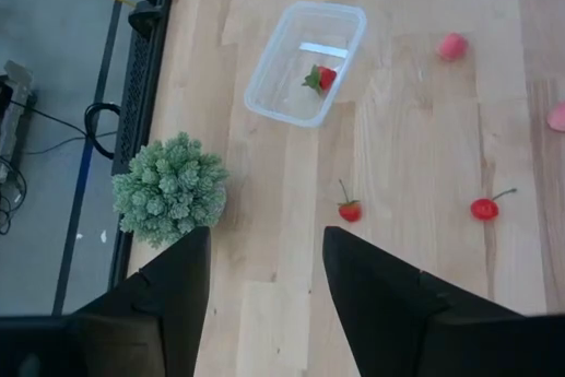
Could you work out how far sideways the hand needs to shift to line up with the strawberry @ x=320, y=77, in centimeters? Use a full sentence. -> The left-right offset of the strawberry @ x=320, y=77 with respect to the end effector is 10 centimeters right.
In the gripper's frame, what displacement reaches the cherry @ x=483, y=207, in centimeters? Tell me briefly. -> Move 25 centimeters right, 9 centimeters down and 25 centimeters forward.
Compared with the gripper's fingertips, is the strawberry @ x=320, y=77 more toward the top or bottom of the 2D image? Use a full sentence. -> The strawberry @ x=320, y=77 is closer to the top edge than the gripper's fingertips.
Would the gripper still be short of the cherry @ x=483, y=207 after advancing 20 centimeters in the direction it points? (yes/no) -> yes
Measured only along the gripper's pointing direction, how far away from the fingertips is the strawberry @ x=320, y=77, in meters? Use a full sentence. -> In the gripper's forward direction, the gap from the tips to the strawberry @ x=320, y=77 measures 0.40 meters.
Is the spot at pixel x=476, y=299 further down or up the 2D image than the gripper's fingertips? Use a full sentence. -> The spot at pixel x=476, y=299 is further down in the 2D image.
